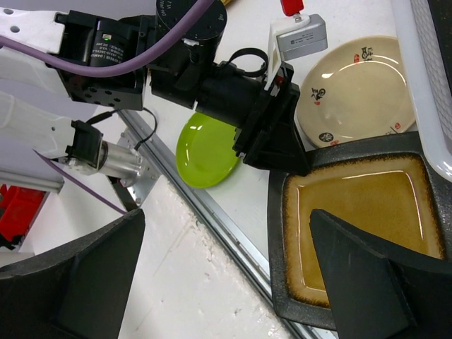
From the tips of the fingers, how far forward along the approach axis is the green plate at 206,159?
25.5 cm in the pointing direction.
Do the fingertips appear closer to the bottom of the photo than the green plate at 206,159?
Yes.
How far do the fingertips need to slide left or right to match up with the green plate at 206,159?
Looks like 3.5 cm left.
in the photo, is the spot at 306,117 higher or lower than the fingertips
In the photo, the spot at 306,117 appears higher than the fingertips.
